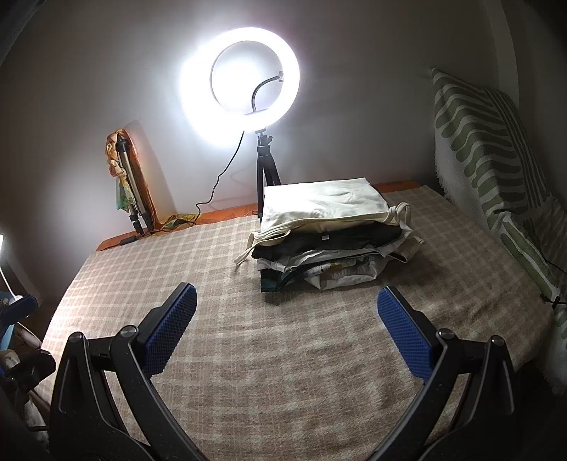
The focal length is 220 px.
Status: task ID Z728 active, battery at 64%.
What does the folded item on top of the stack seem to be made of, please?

It seems to be made of woven fabric, such as cotton or canvas.

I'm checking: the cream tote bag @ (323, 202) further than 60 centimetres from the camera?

No.

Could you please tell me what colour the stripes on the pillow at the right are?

The stripes on the pillow are green.

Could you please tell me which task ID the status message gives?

The task ID given is Z728.

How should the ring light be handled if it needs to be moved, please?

Please hold it steadily by its stand, keep the cable from snagging, and avoid knocking the lit ring.

